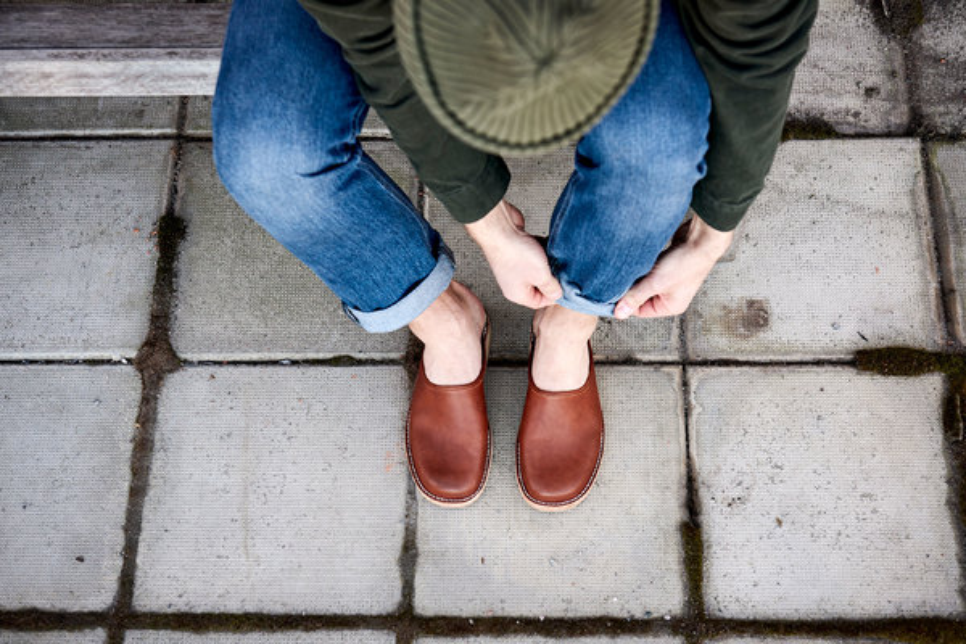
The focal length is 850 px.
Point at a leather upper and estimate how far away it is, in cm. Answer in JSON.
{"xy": [448, 438], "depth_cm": 126.5}
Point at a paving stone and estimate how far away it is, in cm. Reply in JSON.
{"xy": [276, 490], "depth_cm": 132.3}
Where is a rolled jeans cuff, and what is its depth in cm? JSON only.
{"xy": [409, 298], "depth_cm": 106.8}
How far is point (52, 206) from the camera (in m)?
1.43
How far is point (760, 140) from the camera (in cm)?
90.8
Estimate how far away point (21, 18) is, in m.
1.25
